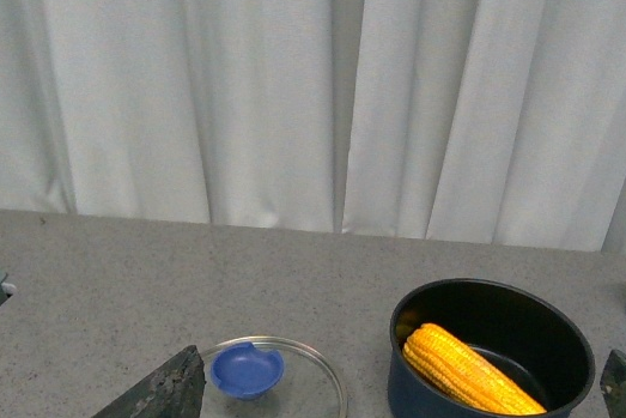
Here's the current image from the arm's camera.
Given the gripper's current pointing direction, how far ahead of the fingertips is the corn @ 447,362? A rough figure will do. Something like 25 cm.
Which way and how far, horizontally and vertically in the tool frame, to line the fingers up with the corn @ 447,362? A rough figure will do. Go 7 cm to the right and 21 cm down.
